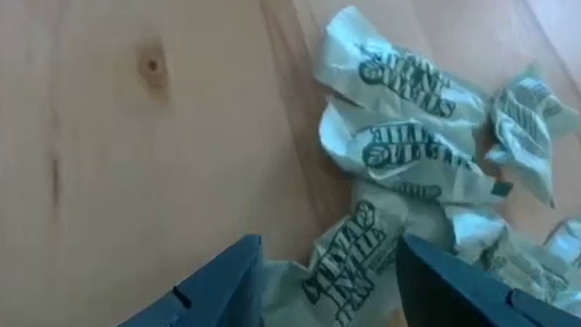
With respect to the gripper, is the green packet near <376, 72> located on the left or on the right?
right
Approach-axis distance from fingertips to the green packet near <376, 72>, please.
approximately 3.8 cm
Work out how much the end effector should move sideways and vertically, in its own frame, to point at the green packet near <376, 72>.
right 1.3 cm; up 4.1 cm
